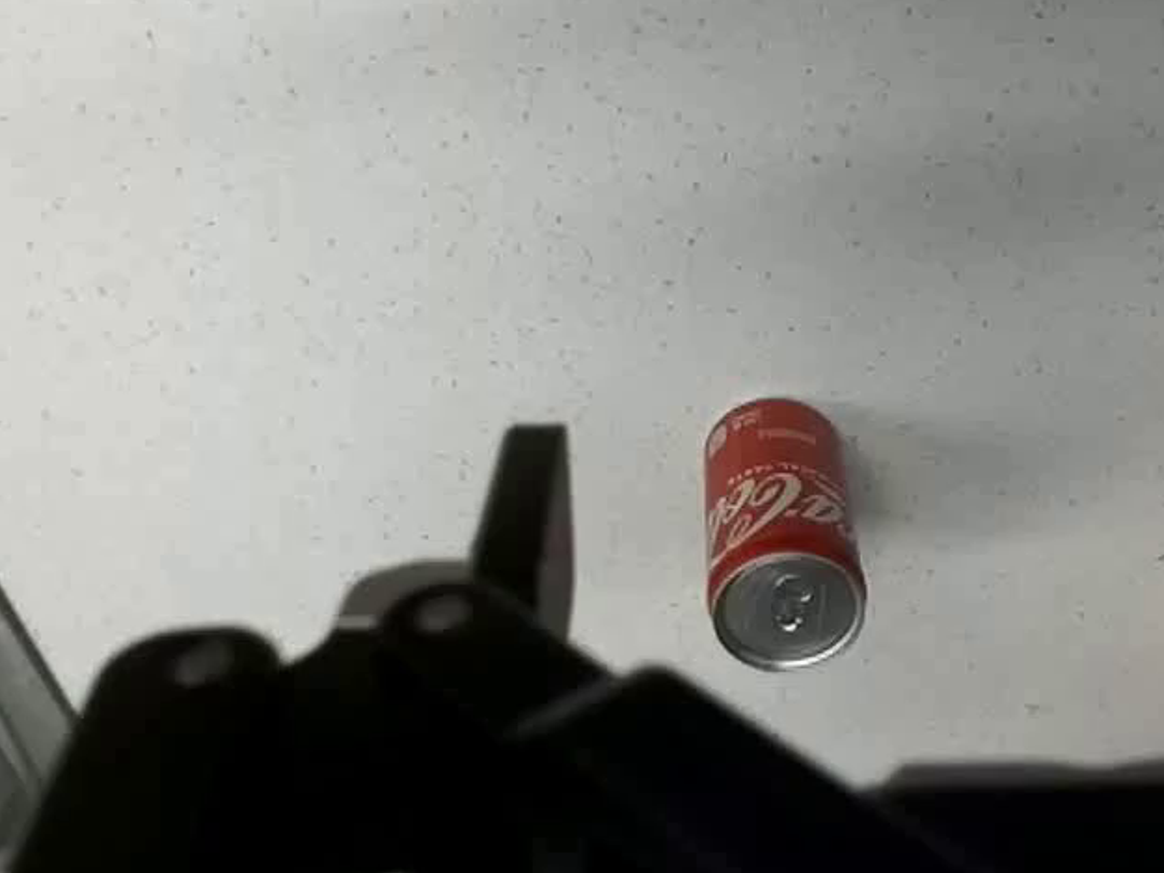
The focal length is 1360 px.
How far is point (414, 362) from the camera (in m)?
0.549
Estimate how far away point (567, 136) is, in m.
0.503
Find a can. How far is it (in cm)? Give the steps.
Pixel: (783, 525)
Opposite edges: (706, 544), (849, 522)
Size in the image = √((849 - 706)² + (544 - 522)²) = 145 px
True size ≈ 5.2 cm
Depth = focal length · true size / size in the image = 1360 · 5.2 / 145 = 48.8 cm
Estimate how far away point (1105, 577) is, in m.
0.601
